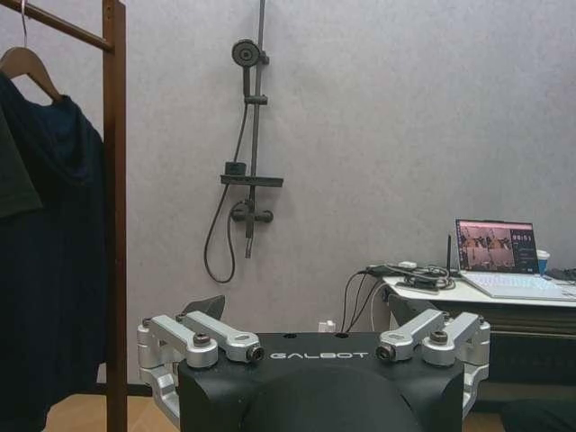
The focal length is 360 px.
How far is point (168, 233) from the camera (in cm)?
171.2
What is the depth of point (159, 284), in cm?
173.4
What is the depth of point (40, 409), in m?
0.732
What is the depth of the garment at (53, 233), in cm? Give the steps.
Real size ≈ 65.2 cm
Edges: (53, 103), (53, 403)
Size in the image = 403 − 103 = 300 px
Depth = focal length × real size / size in the image = 360 × 65.2 / 300 = 78.2 cm
